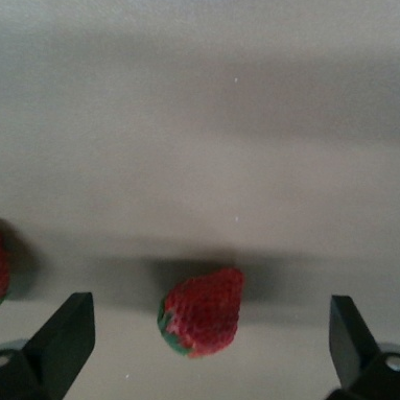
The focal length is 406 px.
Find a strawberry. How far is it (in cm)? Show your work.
Pixel: (204, 310)
Endpoints: (159, 329), (241, 304)
Size in pixels = sqrt((241 - 159)**2 + (329 - 304)**2) = 86 px
Physical size ~ 3.3 cm
Distance = focal length * physical size / size in pixels = 406 * 3.3 / 86 = 15.6 cm
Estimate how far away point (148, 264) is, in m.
0.169
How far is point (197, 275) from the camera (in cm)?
17.0
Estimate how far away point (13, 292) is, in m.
0.176
